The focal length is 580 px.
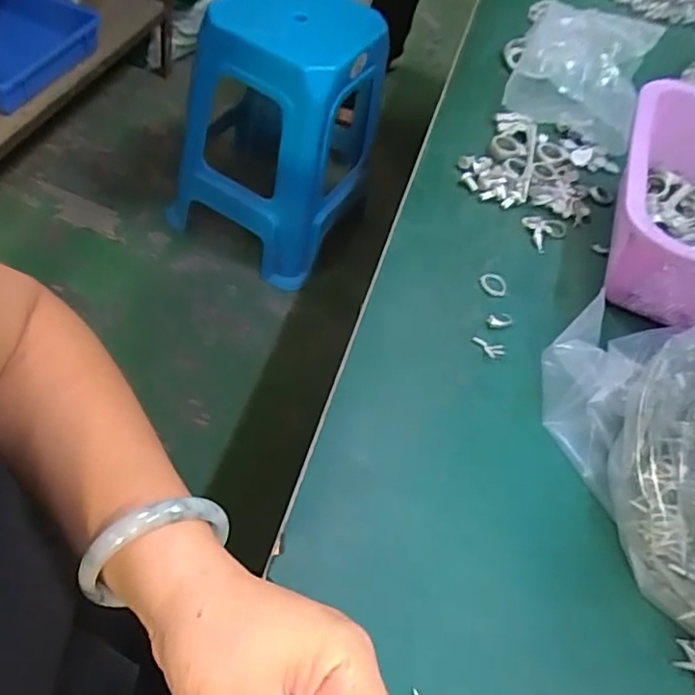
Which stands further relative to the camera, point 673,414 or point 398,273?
point 398,273

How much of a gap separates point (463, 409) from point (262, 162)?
4.599 feet

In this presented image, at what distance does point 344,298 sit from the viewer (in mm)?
1339

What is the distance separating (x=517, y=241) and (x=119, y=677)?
42.8 cm

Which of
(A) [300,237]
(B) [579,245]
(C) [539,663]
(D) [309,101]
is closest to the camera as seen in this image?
(C) [539,663]

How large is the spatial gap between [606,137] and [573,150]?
0.152 feet

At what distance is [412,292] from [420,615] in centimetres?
23.0

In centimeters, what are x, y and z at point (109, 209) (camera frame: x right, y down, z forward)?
(-59.6, -33.9, 142.0)

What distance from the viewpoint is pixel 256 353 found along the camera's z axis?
4.072ft

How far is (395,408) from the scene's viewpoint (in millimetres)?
379

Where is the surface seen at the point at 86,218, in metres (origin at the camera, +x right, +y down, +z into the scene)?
(-0.650, -0.318, 1.405)

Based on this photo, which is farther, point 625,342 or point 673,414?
point 625,342

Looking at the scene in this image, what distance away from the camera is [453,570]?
316 mm

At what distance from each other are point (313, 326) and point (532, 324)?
0.875 m

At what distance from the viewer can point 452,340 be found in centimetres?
42.6

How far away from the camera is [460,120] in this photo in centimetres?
59.1

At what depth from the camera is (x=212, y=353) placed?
1222 mm

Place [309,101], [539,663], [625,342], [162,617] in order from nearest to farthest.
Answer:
1. [162,617]
2. [539,663]
3. [625,342]
4. [309,101]

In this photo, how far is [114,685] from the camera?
271 mm

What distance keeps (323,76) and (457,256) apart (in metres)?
0.771

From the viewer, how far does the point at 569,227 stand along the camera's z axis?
531 mm

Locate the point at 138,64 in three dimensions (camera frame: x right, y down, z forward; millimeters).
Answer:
(-636, -839, 1771)

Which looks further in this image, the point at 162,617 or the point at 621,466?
the point at 621,466
